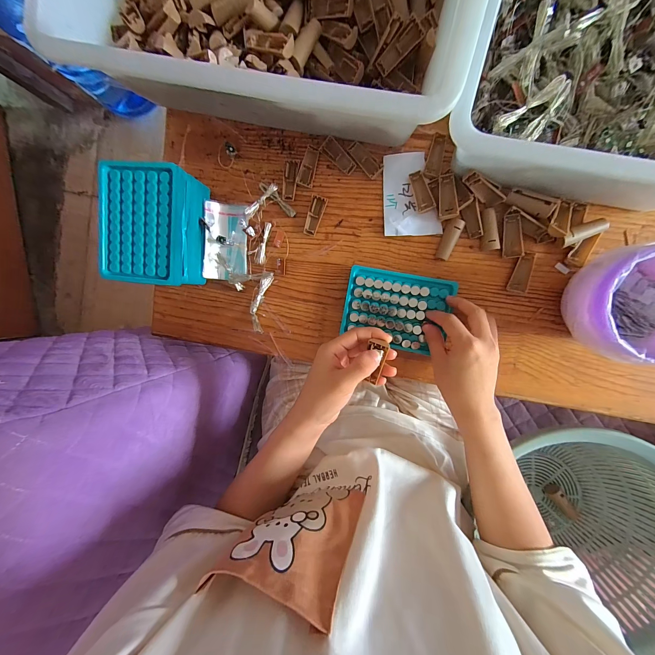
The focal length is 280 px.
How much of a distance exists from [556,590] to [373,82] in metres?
0.523

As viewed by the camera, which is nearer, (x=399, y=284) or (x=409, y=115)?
(x=409, y=115)

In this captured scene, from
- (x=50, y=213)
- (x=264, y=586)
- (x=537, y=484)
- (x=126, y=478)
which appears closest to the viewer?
(x=264, y=586)

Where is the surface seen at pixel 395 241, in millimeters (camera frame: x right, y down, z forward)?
(89, -112, 359)

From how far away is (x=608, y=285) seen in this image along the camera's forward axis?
25.7 centimetres

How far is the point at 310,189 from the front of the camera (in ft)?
1.185

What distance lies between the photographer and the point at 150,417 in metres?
0.282

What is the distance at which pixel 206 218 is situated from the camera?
0.358 m

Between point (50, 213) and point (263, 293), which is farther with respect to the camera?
point (50, 213)

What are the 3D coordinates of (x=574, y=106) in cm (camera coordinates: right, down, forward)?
(24.5, -21.9, 27.3)

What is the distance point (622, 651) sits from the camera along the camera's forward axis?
7.92 inches

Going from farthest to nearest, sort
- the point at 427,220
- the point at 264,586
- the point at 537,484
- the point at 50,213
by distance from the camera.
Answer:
the point at 50,213
the point at 537,484
the point at 427,220
the point at 264,586

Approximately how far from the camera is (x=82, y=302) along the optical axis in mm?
1008

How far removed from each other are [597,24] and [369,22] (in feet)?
0.683

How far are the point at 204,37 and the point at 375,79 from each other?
185 mm

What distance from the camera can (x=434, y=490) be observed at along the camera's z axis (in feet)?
0.939

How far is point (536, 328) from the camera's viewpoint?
344mm

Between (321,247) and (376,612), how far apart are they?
1.172 feet

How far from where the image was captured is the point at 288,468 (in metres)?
0.308

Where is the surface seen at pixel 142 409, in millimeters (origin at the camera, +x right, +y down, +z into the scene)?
(-185, 83, 276)

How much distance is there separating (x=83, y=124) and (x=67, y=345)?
0.999 meters

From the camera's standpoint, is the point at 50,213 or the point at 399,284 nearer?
the point at 399,284

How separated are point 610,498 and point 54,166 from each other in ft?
5.384
